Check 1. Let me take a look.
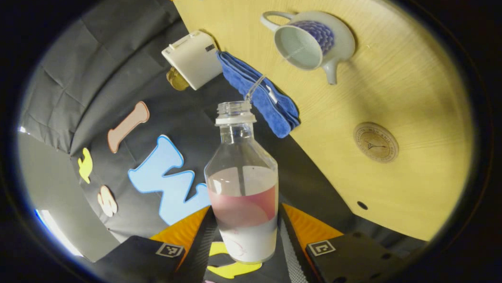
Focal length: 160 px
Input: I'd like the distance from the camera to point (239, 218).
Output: 10.2 centimeters.
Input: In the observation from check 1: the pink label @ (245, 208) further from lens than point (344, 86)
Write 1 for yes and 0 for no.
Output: 0
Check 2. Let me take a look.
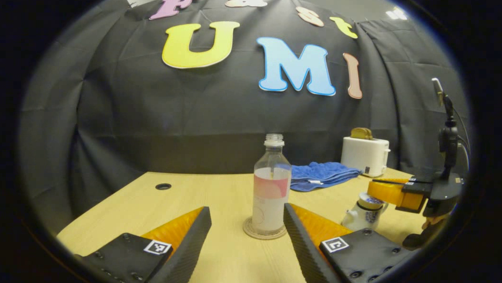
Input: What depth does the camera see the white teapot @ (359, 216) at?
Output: 19.4 centimeters.
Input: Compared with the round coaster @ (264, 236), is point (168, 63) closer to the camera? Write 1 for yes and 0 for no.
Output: 0
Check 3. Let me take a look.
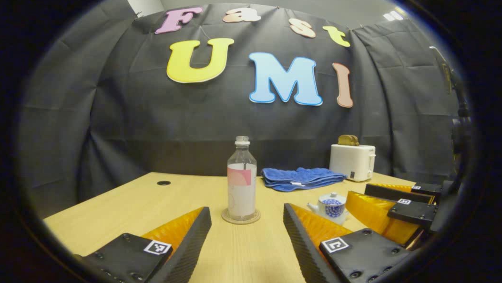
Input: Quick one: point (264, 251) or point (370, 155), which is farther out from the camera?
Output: Point (370, 155).
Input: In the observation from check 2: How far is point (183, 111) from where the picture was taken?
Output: 54.0 centimeters.
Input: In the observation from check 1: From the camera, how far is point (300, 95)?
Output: 33.6 centimeters.
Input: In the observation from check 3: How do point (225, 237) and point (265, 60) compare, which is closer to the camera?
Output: Point (225, 237).
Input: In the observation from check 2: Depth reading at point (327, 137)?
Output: 66.2 centimeters.
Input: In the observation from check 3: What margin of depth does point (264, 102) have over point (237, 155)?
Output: 38.3 centimeters.
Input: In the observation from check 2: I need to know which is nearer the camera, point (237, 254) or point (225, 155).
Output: Point (237, 254).
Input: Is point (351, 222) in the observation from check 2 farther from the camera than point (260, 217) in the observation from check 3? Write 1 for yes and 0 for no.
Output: 0
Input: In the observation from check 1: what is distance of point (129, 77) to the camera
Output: 56.7 centimeters.
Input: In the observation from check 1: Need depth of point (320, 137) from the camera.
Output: 39.4 centimeters.
